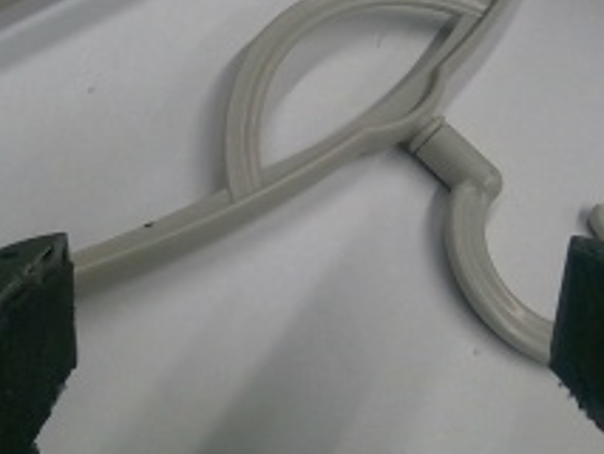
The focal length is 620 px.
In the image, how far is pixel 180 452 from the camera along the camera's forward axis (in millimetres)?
134

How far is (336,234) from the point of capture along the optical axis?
0.17 m

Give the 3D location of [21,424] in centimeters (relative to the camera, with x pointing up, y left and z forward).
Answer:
(-2.5, 3.6, 7.6)

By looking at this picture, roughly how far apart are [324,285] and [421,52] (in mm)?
99

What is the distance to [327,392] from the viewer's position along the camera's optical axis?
0.15 m

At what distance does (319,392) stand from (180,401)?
0.03 m

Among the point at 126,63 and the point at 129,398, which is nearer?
the point at 129,398

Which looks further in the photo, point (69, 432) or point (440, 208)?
point (440, 208)

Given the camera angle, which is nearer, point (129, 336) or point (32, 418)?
point (32, 418)

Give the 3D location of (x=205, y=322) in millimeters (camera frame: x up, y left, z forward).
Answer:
(-23, 24, 150)

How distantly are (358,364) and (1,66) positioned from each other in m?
0.13

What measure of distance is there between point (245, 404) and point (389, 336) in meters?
0.04

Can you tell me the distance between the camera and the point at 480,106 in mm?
210

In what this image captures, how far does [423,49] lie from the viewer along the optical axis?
0.712ft

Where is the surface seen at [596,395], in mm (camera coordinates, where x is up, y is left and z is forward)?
(-24, -42, 90)

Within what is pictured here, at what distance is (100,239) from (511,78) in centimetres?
15.2

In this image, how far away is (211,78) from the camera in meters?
0.19

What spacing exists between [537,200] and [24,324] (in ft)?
0.53

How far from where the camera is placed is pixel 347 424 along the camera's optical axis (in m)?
0.15

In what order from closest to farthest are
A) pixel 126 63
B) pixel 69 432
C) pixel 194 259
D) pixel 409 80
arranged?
pixel 69 432
pixel 194 259
pixel 126 63
pixel 409 80

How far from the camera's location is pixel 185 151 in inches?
6.79

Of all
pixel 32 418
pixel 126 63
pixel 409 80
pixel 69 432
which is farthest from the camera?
pixel 409 80

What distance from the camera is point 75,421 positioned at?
0.13 metres
